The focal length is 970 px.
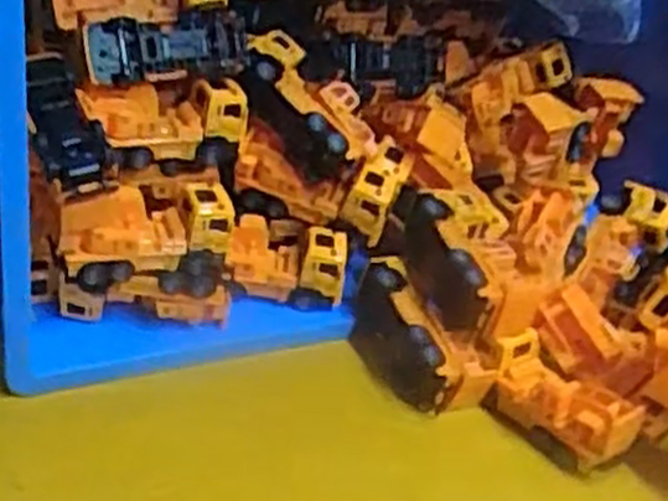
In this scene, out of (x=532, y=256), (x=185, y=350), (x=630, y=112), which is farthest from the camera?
(x=630, y=112)

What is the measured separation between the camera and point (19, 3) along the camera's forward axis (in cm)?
41.2

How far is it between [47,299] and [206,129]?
0.464ft

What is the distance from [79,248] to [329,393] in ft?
0.562

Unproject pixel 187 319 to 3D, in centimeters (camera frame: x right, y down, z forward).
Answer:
(-9.0, 4.2, 58.4)

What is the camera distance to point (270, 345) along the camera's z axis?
611 millimetres

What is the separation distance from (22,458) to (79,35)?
0.237 m

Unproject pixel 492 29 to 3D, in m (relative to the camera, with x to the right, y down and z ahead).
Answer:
(0.120, -0.172, 0.801)

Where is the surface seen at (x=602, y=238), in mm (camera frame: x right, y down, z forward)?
(171, -6, 669)

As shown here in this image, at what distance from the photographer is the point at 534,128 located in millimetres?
692

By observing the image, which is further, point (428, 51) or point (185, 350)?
point (428, 51)

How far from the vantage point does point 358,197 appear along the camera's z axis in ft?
2.009

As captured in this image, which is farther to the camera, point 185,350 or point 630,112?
point 630,112

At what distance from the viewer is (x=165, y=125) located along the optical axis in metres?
0.571

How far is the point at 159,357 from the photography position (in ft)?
1.870

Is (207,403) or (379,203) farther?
(379,203)

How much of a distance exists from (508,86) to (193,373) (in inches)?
14.20

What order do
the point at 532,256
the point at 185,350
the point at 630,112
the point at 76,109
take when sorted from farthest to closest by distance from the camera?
the point at 630,112 → the point at 532,256 → the point at 185,350 → the point at 76,109

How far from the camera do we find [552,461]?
0.559 m

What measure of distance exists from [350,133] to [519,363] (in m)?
0.170

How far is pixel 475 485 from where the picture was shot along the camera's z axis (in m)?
0.534

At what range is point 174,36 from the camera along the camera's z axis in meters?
0.558

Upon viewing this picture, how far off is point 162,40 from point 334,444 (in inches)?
9.74
